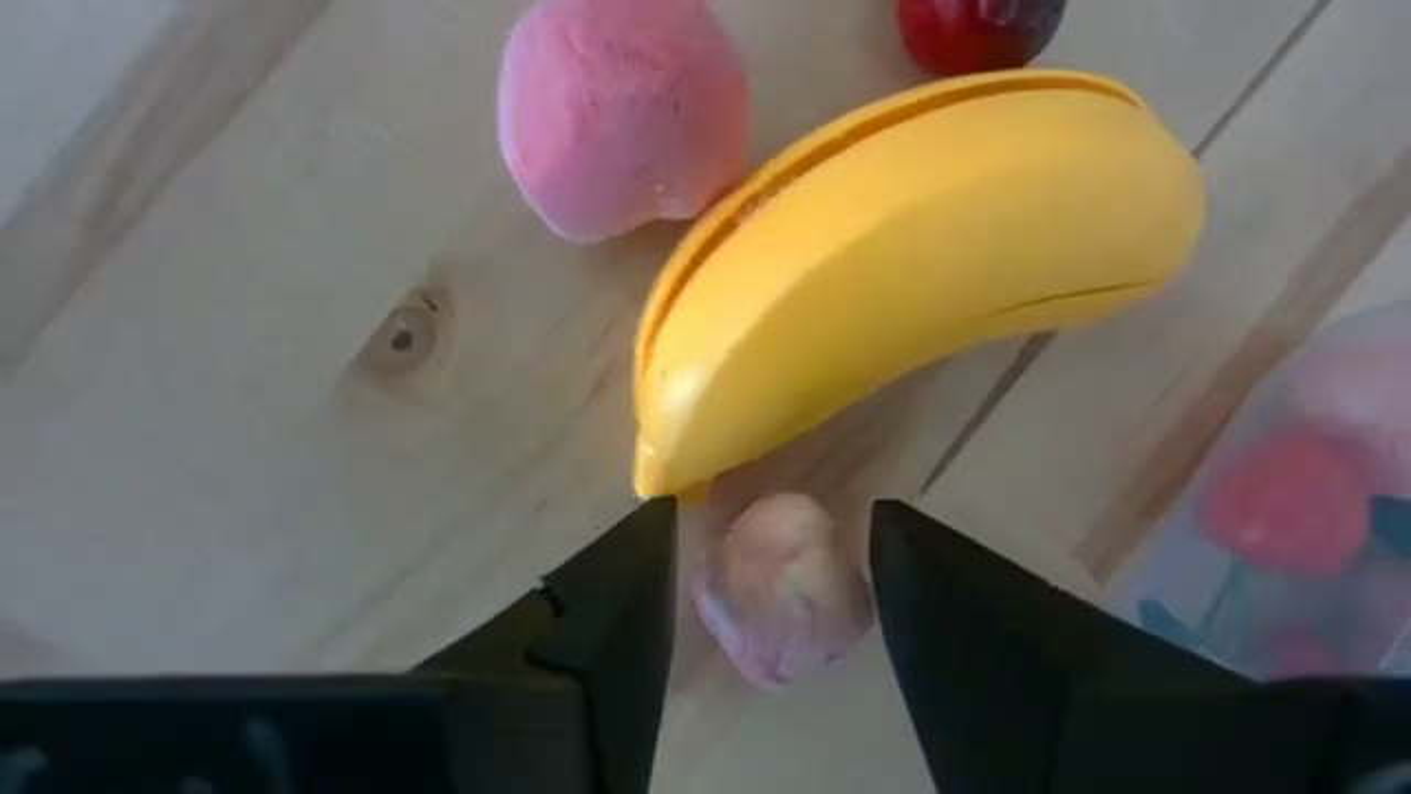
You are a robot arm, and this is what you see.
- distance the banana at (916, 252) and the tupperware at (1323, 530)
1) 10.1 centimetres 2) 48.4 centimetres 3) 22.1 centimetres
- 1
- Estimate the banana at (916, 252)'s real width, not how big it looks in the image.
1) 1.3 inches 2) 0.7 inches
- 1
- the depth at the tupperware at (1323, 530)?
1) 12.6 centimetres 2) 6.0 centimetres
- 1
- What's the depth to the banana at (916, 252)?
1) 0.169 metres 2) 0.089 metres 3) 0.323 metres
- 2
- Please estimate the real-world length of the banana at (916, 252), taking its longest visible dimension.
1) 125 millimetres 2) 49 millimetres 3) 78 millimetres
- 3
